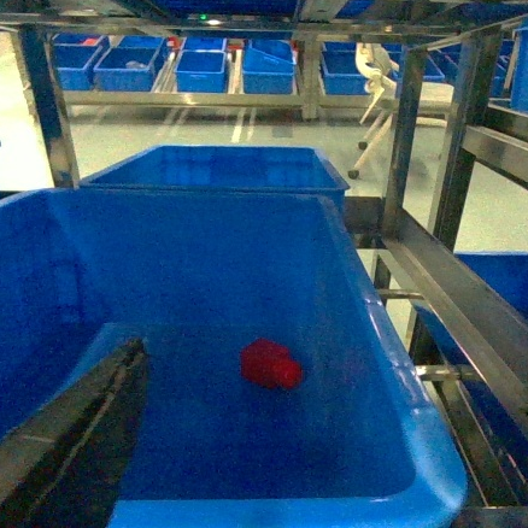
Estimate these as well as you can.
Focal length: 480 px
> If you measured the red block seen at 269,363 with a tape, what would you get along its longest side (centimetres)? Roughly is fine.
At its longest, the red block seen at 269,363 measures roughly 7 centimeters.
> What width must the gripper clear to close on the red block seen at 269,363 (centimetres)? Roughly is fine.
The breadth of the red block seen at 269,363 is about 4 centimeters.
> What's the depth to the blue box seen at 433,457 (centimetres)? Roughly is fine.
Seen from the camera, the blue box seen at 433,457 lies at a depth of 16 centimeters.
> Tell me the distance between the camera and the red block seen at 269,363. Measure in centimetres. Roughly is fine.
The camera sees the red block seen at 269,363 at a depth of 46 centimeters.
